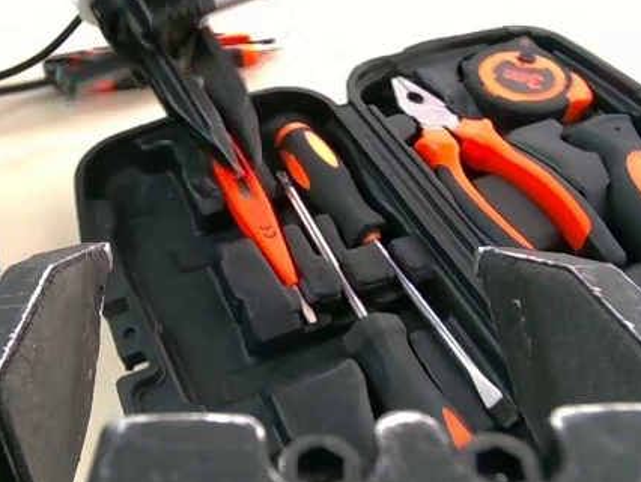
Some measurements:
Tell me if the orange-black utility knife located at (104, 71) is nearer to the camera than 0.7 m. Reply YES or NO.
YES.

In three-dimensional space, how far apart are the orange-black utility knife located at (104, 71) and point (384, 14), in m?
That's roughly 0.201 m.

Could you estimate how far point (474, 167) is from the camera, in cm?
30.0 cm.

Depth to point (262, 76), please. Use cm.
It's 38.5 cm away.

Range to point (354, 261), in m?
0.253 m, roughly.

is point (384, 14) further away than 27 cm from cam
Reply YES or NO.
YES.

